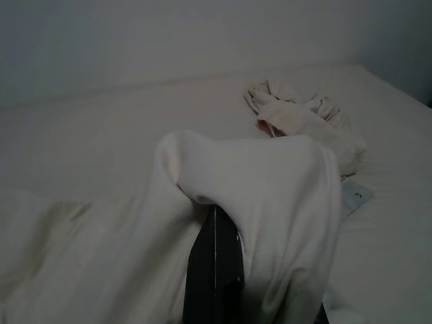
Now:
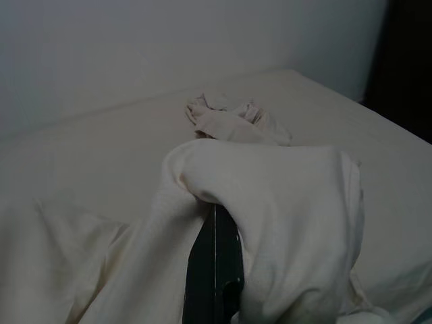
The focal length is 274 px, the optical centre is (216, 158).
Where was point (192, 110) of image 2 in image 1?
[253, 96]
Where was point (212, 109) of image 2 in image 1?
[277, 98]
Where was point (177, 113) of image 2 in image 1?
[237, 98]
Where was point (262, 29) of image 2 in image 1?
[339, 14]
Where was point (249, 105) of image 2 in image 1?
[322, 100]
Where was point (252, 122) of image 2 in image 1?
[325, 119]
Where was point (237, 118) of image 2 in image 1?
[309, 113]
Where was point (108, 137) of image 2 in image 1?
[164, 115]
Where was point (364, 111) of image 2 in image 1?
out of view
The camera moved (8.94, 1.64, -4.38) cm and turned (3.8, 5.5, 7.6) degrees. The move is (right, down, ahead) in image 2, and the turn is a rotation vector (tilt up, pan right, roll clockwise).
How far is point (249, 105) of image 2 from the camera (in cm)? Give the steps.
Match in image 1: (322, 100)
Lens distortion: small
Corrected for the turn = (322, 100) rotated by (-3.8, -5.5, -7.6) degrees = (285, 109)
Parallax in x = 285 - 249 = 36 px
Pixels from centre = 285 - 216 = 69 px
Depth = (focal length * move right - pixels from centre * move ahead) / parallax = (274 * 8.94 - 69 * (-4.38)) / 36 = (2449.56 - (-302.22)) / 36 = 2751.78 / 36 = 76.4 cm
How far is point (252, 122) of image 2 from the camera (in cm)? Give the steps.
Match in image 1: (325, 119)
Lens distortion: small
Corrected for the turn = (325, 119) rotated by (-3.8, -5.5, -7.6) degrees = (290, 127)
Parallax in x = 290 - 252 = 38 px
Pixels from centre = 290 - 216 = 74 px
Depth = (focal length * move right - pixels from centre * move ahead) / parallax = (274 * 8.94 - 74 * (-4.38)) / 38 = (2449.56 - (-324.12)) / 38 = 2773.68 / 38 = 73.0 cm
